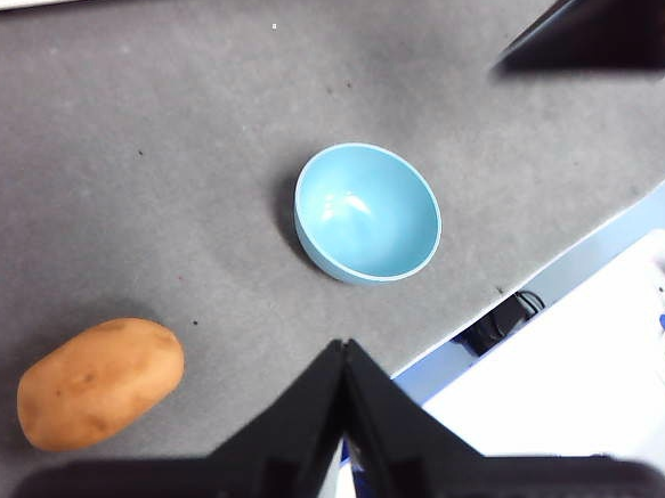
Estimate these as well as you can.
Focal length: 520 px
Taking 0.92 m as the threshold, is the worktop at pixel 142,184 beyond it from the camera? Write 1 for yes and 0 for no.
0
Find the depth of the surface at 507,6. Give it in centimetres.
65.3
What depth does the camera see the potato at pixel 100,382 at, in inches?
11.7
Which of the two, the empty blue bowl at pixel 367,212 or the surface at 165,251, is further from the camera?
empty blue bowl at pixel 367,212
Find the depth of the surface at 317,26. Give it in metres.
0.534
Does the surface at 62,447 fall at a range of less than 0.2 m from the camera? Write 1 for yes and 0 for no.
0
